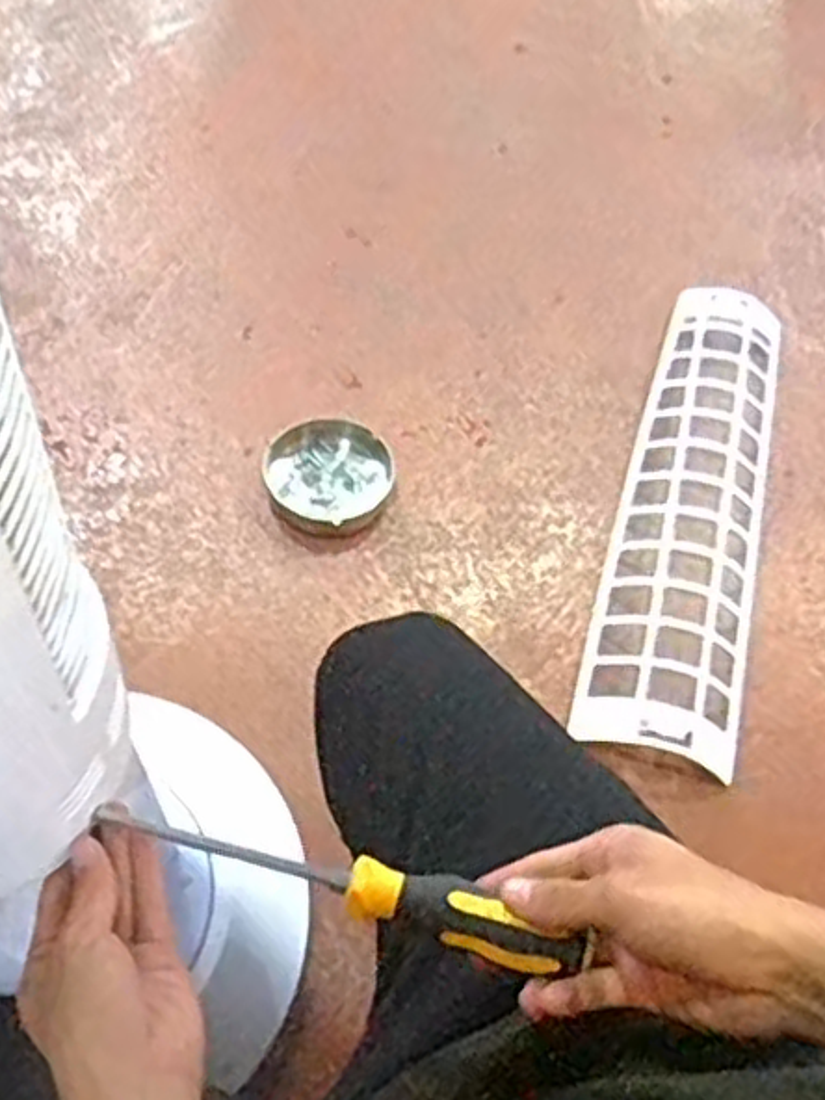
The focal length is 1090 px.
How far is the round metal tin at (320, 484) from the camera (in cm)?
102.4
